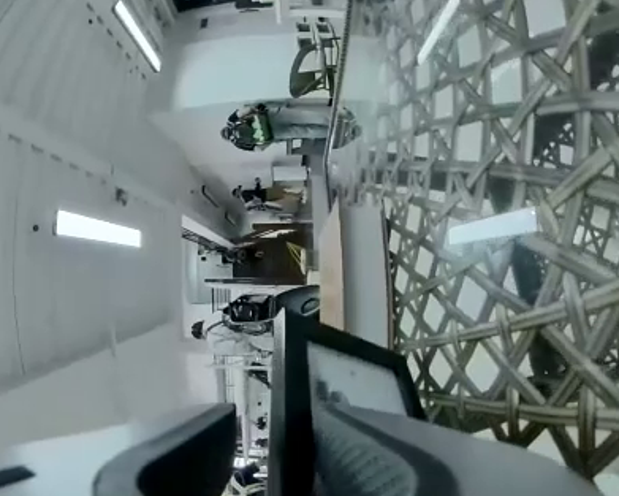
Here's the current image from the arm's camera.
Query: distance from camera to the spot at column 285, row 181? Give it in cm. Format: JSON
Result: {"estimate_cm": 500}
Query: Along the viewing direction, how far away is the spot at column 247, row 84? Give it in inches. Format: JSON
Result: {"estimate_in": 120}
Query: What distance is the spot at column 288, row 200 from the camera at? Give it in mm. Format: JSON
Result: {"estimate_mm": 5137}
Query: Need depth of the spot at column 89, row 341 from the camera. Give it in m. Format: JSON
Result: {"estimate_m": 1.72}
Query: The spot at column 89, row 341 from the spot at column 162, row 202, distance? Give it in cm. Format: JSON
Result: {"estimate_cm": 232}
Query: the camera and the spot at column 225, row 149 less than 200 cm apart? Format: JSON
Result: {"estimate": false}
